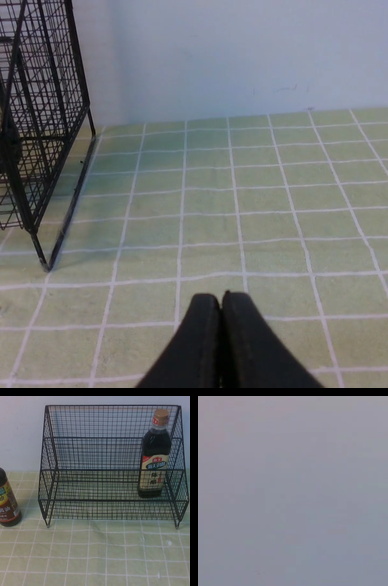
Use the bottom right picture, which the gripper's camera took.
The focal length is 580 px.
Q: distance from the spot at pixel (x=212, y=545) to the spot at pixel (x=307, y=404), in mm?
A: 159
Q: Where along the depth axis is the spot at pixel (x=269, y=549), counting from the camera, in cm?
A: 55.6
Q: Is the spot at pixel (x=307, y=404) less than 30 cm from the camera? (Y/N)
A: N.
